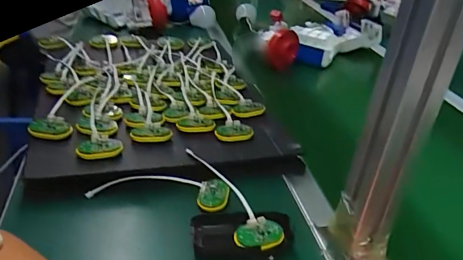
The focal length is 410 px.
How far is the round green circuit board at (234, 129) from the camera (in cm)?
59.3
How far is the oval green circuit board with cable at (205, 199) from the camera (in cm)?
49.9
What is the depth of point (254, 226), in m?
0.476
